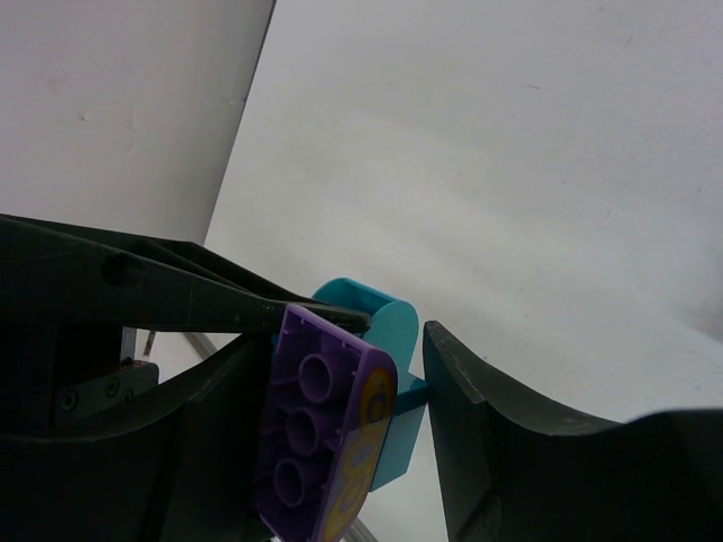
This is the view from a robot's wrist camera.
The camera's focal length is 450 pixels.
Q1. If I put my fingers on the left side of the black bar, from the camera's view, are they between the black bar and the teal brick at pixel column 391, row 334?
[1] no [2] yes
A1. [1] no

Q2. Compared with panning left, does panning the camera right carry more or less chance of the black bar blocking the middle of the view?
[1] less [2] more
A2. [1] less

